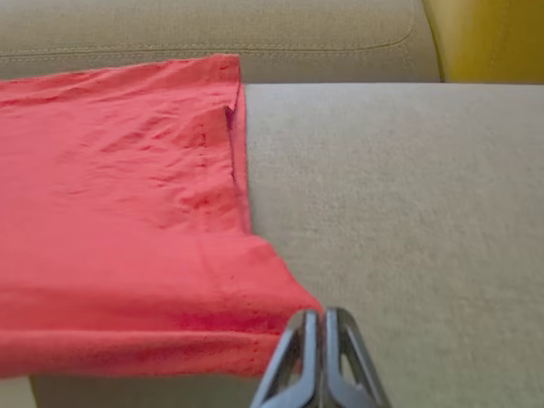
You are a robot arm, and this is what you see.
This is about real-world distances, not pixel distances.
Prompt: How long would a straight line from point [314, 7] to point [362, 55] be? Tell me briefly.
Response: From point [314, 7] to point [362, 55] it is 76mm.

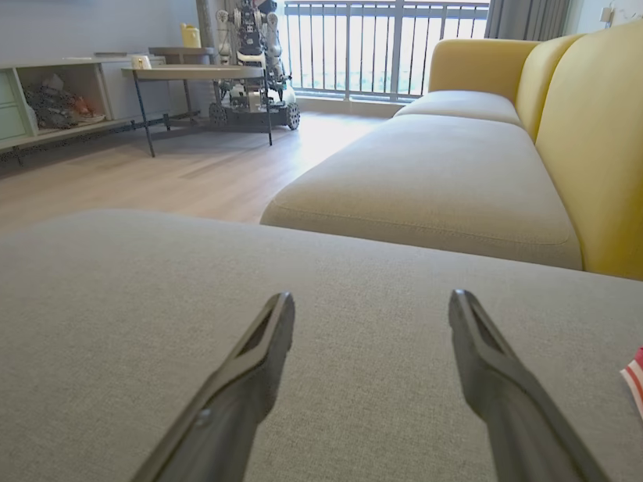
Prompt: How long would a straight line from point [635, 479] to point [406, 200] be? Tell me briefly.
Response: From point [635, 479] to point [406, 200] it is 496mm.

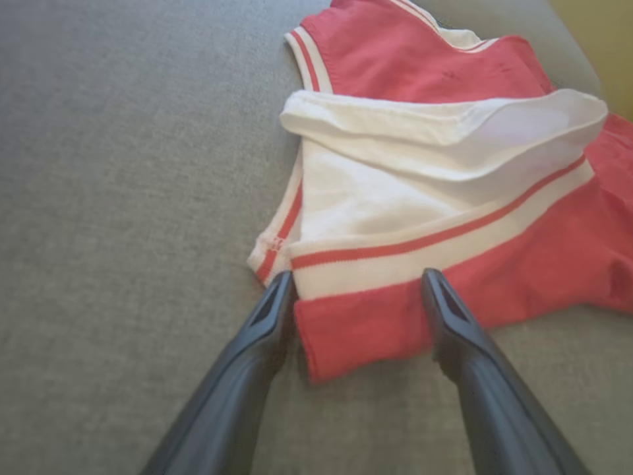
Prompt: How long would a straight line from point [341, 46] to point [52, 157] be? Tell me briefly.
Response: From point [341, 46] to point [52, 157] it is 145mm.

